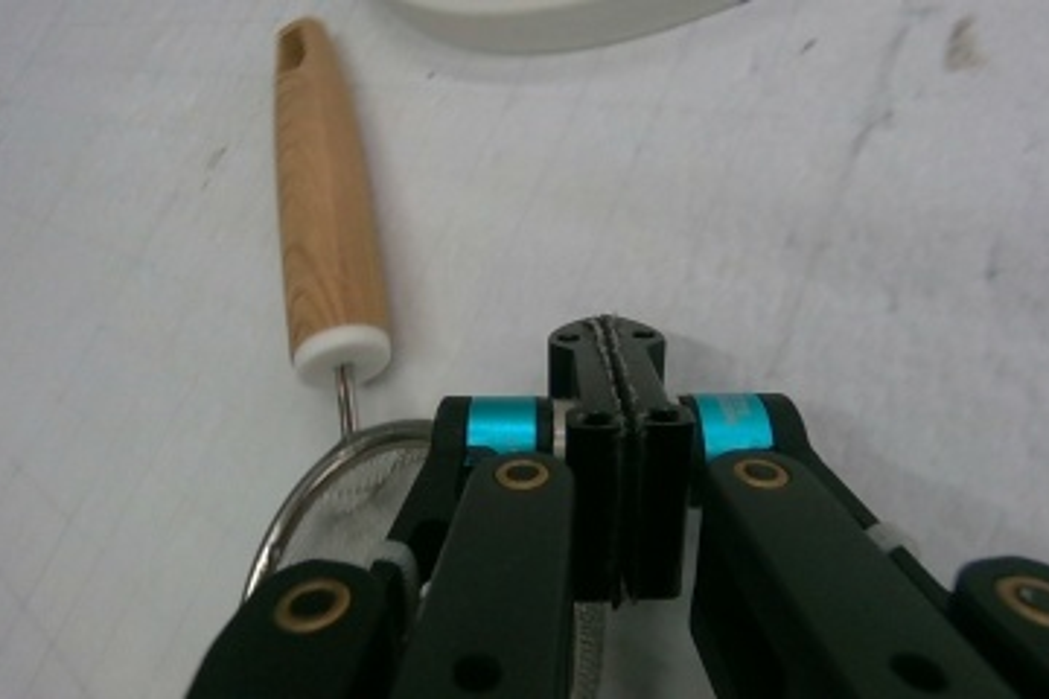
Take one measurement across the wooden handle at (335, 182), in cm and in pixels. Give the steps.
True size ≈ 2.1 cm
Edge pixels: (277, 188), (367, 179)
Size in the image = √((367 - 277)² + (188 - 179)²) = 90 px
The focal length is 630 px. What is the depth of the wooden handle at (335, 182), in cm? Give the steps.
Distance = focal length × true size / size in the image = 630 × 2.1 / 90 = 14.7 cm
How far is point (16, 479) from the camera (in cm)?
18.9
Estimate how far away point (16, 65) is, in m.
0.321
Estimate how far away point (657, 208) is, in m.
0.120
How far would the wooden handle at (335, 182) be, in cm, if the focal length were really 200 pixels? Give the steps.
Distance = focal length × true size / size in the image = 200 × 2.1 / 90 = 4.7 cm
